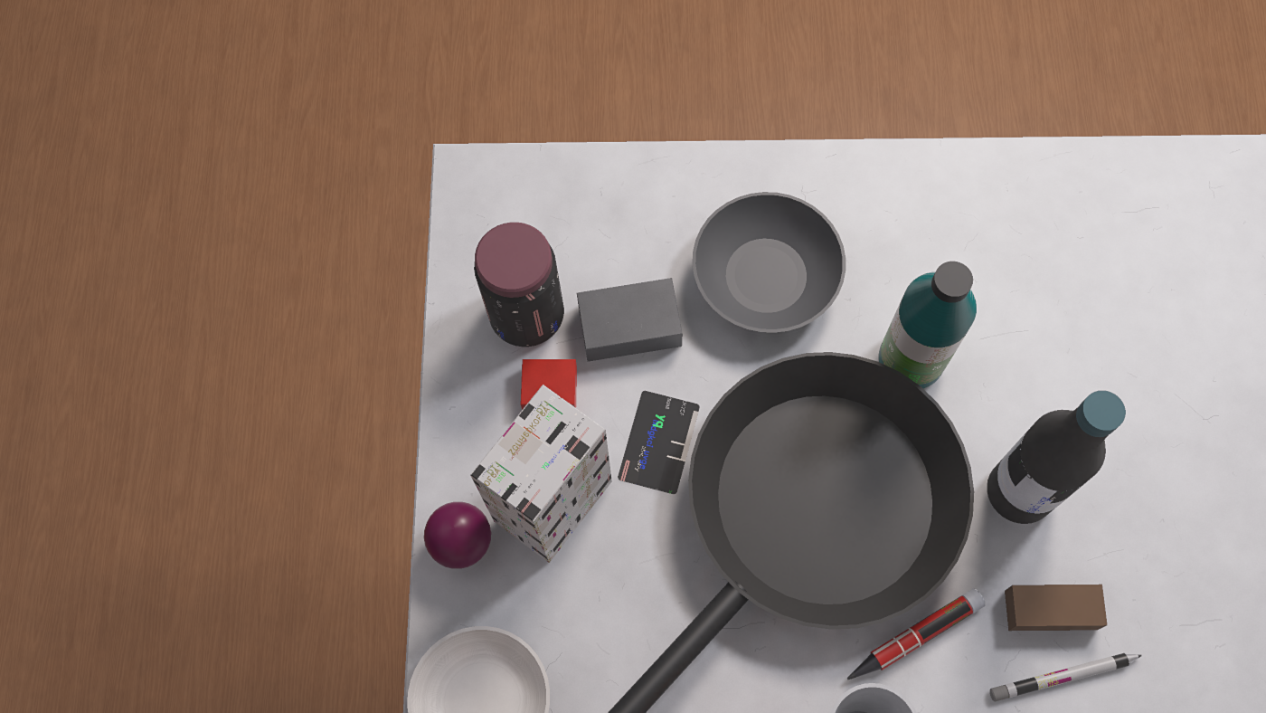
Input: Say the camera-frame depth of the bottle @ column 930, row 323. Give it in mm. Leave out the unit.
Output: 1075
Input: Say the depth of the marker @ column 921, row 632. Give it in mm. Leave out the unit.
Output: 1113
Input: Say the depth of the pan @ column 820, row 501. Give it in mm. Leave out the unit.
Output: 1166
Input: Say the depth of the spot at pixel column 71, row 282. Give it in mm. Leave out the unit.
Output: 2212
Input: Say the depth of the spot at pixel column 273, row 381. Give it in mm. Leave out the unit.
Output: 2147
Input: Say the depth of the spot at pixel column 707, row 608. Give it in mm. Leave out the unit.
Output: 1094
